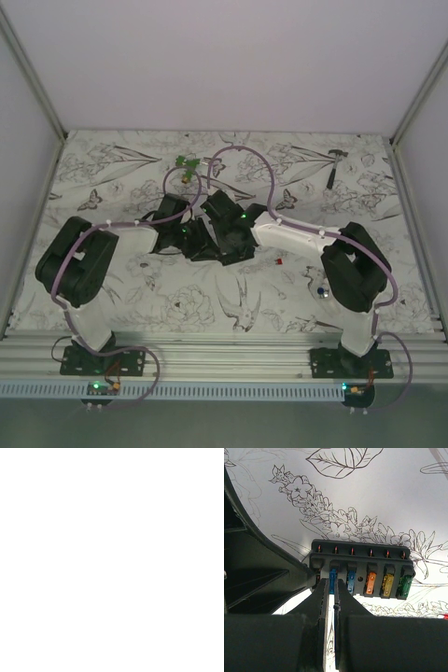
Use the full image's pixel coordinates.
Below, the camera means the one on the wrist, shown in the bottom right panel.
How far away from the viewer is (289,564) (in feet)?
0.432

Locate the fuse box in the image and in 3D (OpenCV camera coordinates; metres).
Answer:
(360, 558), at (0.021, -0.002, 0.159)

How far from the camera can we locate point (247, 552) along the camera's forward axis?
0.339 ft

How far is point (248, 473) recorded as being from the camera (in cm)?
15.9

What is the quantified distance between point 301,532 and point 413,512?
10.7cm

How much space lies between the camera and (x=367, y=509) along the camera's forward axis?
0.554ft

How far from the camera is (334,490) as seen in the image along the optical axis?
0.163 metres

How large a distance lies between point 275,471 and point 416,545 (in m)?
0.148

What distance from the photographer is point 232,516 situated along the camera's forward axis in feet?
0.286

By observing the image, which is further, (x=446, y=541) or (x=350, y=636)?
(x=446, y=541)

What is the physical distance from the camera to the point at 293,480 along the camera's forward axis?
161mm

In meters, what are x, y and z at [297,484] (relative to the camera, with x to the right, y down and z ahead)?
(-0.034, -0.067, 0.162)

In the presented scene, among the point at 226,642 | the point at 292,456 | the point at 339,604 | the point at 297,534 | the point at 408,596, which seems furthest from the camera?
the point at 408,596

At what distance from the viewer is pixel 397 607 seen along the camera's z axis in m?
0.207

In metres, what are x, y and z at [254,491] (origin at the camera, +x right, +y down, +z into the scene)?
(-0.074, -0.062, 0.164)

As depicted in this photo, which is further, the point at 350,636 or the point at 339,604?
the point at 339,604

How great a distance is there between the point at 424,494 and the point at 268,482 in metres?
0.139

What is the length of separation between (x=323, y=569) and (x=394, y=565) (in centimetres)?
6.2
